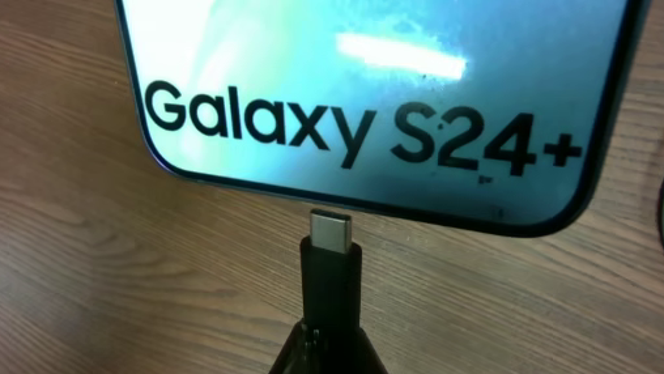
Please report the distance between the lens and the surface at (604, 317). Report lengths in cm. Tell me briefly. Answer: 29.2 cm or so.
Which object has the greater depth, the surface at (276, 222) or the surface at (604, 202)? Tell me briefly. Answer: I'd go with the surface at (276, 222).
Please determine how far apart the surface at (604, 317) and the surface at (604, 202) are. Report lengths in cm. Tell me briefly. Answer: Best guess: 8.1 cm.
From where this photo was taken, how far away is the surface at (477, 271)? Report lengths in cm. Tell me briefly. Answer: It's roughly 31.9 cm from the lens.
